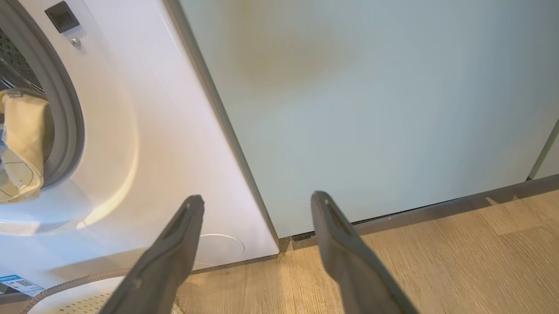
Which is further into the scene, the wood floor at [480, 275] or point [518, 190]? Point [518, 190].
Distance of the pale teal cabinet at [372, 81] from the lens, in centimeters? 28.0 cm.
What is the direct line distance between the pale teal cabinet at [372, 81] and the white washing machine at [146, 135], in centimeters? 25.1 cm.
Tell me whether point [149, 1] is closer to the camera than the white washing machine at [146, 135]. Yes.
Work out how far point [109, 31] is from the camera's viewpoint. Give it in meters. 0.217 m.
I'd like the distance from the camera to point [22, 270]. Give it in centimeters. 43.6 cm.
